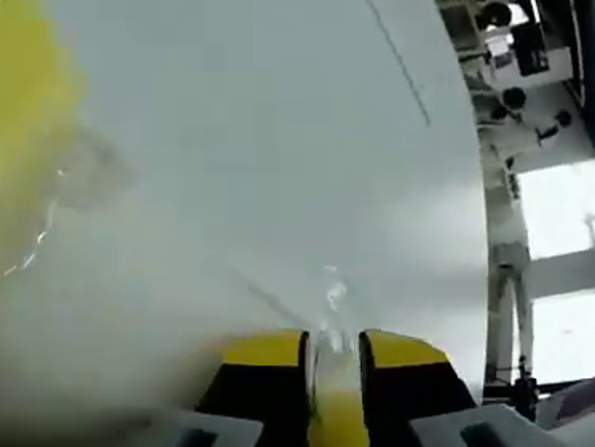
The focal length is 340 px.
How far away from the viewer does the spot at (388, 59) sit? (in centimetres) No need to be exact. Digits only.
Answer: 27
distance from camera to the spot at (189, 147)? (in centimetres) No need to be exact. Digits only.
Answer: 10
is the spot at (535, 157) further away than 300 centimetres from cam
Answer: yes
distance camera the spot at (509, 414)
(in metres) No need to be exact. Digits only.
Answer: 0.05
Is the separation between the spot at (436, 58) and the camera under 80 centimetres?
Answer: yes
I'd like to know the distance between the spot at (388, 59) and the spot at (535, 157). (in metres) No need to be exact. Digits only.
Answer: 5.83
